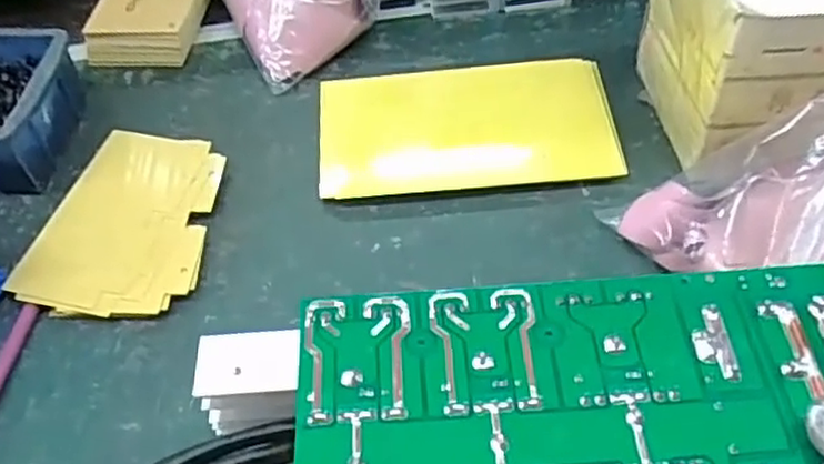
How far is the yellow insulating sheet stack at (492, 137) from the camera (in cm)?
46.3
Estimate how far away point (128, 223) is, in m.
0.412
